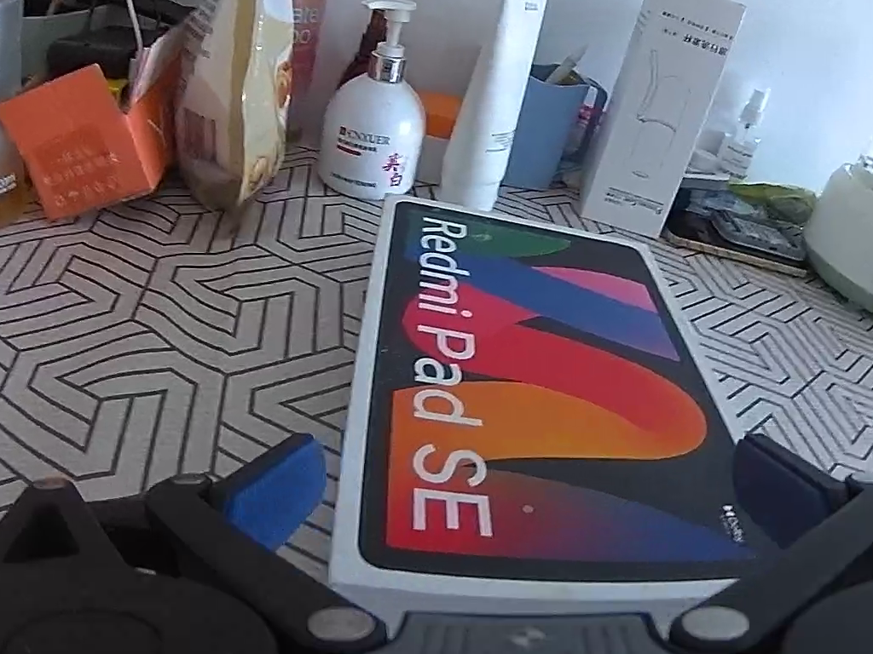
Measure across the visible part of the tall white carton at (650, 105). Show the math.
Actual span: about 7.8 cm
Endpoints: (612, 92), (704, 124)
Span in the image = sqrt((704 - 612)^2 + (124 - 92)^2) = 97 px
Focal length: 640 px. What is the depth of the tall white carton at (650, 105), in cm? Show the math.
Distance = focal length * actual span / span in the image = 640 * 7.8 / 97 = 51.5 cm
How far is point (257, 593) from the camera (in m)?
0.062
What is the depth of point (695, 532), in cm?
21.7
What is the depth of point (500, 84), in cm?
42.4
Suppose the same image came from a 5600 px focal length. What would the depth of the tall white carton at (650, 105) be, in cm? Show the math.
Distance = focal length * actual span / span in the image = 5600 * 7.8 / 97 = 450.3 cm
